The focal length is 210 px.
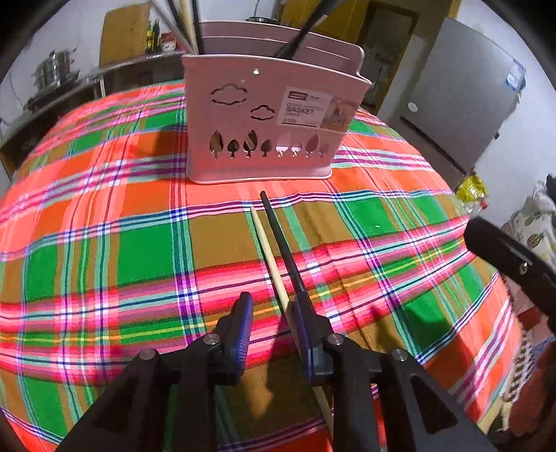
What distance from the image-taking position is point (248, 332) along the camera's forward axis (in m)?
0.094

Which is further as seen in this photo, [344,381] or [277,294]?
[277,294]

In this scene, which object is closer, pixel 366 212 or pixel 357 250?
pixel 357 250

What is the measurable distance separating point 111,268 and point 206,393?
0.380 ft

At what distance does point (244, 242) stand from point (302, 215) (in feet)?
0.180

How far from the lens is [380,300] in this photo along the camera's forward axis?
0.141m

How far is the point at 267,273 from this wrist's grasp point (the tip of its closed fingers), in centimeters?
1.8

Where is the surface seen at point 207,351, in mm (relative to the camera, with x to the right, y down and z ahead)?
(-25, 40, 69)

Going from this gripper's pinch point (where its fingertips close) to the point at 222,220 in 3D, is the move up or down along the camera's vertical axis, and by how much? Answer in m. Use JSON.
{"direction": "up", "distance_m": 0.052}

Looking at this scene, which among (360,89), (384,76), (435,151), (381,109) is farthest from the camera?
(384,76)

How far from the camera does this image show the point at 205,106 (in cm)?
12.0

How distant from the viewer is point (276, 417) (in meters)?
0.090

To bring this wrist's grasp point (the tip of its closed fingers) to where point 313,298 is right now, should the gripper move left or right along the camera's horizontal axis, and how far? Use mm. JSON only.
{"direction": "right", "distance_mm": 25}

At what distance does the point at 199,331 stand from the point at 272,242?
0.256ft

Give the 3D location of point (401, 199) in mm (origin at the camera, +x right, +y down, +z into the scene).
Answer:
(148, -51, 216)

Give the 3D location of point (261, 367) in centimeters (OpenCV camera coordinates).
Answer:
(-0.8, 7.0, 10.5)

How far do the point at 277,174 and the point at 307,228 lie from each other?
0.062m

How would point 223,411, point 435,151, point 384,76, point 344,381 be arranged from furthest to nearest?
point 384,76 > point 435,151 > point 223,411 > point 344,381

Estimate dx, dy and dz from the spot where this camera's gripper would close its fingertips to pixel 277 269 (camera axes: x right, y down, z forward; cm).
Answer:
(0.2, -1.7, 1.0)

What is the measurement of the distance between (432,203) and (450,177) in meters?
0.928

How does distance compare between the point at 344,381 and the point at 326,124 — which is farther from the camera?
the point at 326,124

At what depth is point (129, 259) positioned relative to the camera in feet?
0.398

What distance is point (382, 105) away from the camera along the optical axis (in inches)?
89.37

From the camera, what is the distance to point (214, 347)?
72mm

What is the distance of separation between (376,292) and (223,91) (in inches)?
7.07

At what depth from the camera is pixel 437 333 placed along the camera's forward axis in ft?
0.428

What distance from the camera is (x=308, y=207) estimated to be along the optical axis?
17.7 centimetres
